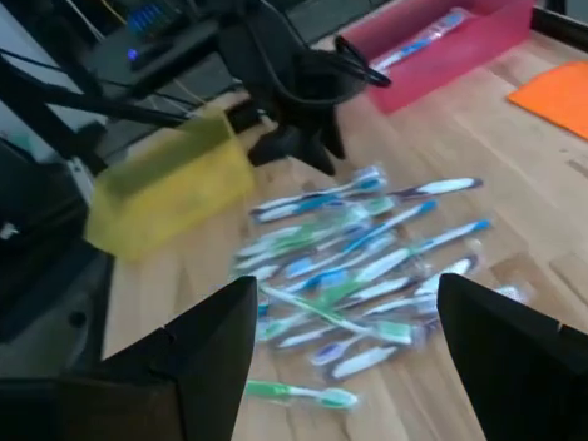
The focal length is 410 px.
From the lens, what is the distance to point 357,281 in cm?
41.4

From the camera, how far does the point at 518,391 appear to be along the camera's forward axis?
0.070 m

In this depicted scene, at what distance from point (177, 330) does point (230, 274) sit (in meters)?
0.446

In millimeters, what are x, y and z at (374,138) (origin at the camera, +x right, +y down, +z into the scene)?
(114, -116, 567)

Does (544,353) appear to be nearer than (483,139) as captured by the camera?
Yes

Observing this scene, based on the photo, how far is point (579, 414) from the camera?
56mm

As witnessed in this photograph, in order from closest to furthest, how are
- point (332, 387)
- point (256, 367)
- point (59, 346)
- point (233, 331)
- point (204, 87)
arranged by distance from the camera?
point (233, 331), point (332, 387), point (256, 367), point (204, 87), point (59, 346)

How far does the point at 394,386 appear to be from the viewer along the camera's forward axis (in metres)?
0.339

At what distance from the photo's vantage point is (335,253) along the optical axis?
458 millimetres

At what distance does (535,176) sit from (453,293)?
15.36 inches

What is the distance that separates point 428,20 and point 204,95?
49.1 cm

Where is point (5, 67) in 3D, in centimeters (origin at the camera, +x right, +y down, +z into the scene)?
(-40.5, -21.6, 58.6)

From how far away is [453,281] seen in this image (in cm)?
9.7

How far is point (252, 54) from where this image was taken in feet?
1.160

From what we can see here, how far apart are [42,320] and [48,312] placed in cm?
3.2

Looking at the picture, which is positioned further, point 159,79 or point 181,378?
point 159,79

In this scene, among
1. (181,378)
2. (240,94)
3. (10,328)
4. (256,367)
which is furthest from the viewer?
(10,328)

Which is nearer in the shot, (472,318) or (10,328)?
(472,318)

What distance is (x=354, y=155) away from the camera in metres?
0.559

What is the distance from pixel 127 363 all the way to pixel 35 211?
92.1cm

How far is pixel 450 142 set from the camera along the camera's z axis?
1.629ft

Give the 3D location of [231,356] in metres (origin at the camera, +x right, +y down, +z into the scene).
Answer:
(-0.013, 0.028, 0.083)

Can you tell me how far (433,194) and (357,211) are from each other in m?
0.089
